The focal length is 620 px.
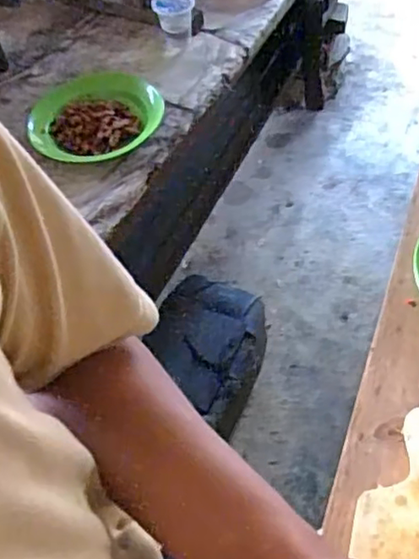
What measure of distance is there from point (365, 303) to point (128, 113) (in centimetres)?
90.7

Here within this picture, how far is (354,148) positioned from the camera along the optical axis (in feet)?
6.927

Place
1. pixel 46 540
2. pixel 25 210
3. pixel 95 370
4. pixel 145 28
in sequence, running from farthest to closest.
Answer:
pixel 145 28
pixel 95 370
pixel 25 210
pixel 46 540

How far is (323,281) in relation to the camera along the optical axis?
1.757 metres

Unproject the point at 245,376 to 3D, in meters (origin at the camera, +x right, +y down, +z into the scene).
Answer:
(0.090, 0.219, 1.433)

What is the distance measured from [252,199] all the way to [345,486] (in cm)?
134.8

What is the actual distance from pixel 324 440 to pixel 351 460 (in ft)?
2.764

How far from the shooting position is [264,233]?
187.9cm

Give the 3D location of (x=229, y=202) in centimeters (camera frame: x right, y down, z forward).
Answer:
(7.0, -24.2, 191.9)

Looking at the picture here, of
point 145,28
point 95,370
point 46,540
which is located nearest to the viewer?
point 46,540

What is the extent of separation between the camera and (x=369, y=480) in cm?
66.4

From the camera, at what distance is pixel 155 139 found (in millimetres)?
1031

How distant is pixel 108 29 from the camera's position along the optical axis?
50.21 inches

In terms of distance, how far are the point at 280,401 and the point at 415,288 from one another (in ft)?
2.759

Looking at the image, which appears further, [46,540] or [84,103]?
[84,103]

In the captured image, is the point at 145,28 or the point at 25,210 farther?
the point at 145,28

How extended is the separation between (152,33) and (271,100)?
64.0 centimetres

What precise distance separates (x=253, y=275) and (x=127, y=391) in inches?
55.29

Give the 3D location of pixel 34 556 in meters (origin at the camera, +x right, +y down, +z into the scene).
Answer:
(-0.065, 0.106, 0.260)

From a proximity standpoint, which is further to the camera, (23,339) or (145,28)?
(145,28)

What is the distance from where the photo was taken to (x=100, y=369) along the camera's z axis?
0.403 metres

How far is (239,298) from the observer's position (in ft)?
4.689

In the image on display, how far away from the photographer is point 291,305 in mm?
1722
